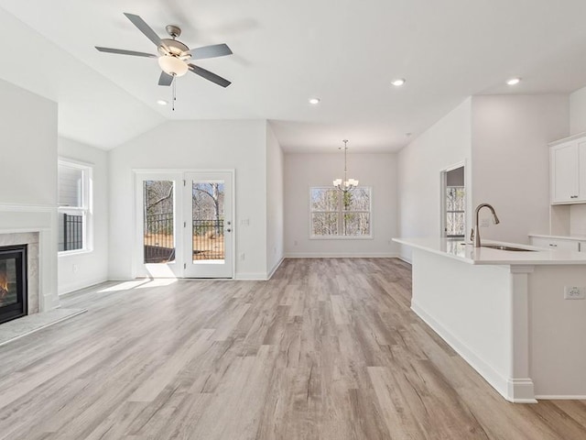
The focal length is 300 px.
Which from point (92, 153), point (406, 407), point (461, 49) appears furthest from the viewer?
point (92, 153)

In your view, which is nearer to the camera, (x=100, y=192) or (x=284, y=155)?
(x=100, y=192)

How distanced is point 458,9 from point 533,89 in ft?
8.68

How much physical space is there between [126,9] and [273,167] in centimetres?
409

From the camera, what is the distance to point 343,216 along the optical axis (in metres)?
9.02

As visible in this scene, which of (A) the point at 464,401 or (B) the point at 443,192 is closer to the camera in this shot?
(A) the point at 464,401

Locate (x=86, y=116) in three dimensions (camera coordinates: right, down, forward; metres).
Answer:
(-3.10, -1.55, 4.55)

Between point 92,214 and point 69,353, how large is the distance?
11.4ft

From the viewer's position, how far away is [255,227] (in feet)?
18.5

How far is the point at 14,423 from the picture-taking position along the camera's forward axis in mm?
1747

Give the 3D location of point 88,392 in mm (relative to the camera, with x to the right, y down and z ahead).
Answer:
(-1387, 1170, 2055)

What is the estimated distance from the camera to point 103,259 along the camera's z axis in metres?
5.67

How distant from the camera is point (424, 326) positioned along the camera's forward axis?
323 centimetres

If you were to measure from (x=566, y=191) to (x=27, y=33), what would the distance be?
6669 millimetres

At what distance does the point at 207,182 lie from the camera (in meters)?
5.73

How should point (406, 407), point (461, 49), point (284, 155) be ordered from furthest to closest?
point (284, 155), point (461, 49), point (406, 407)

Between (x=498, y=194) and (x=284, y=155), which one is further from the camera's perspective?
(x=284, y=155)

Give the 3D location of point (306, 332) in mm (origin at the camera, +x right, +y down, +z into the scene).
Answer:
(136, 1146, 3096)

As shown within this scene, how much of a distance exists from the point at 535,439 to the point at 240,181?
501cm

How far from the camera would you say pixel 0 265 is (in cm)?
348

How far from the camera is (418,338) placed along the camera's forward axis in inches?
115

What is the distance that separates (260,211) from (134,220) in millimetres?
2424

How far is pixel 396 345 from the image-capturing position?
9.10 ft
